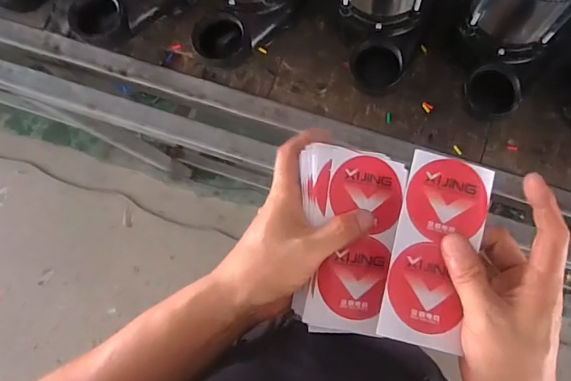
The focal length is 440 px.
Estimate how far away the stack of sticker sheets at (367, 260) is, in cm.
36.6
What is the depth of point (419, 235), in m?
0.34
